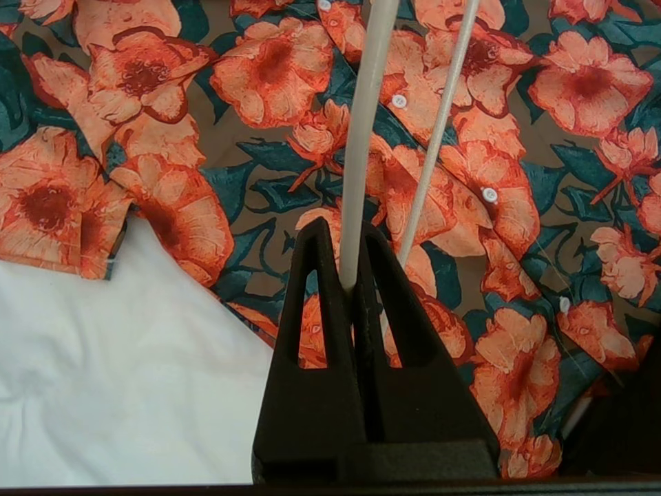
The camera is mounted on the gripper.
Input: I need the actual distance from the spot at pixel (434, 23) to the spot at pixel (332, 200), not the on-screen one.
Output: 18.4 cm
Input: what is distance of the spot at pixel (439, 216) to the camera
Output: 34.3 cm
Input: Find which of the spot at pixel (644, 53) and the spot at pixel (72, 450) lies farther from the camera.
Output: the spot at pixel (644, 53)
